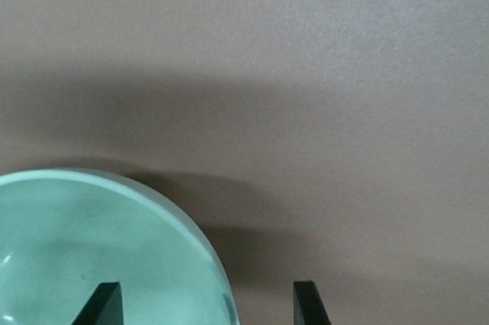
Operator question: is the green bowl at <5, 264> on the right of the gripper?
No
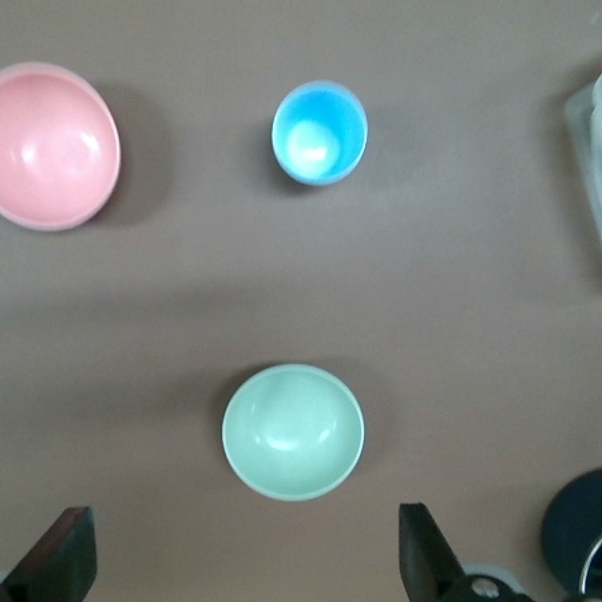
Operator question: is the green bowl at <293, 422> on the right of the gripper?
Yes
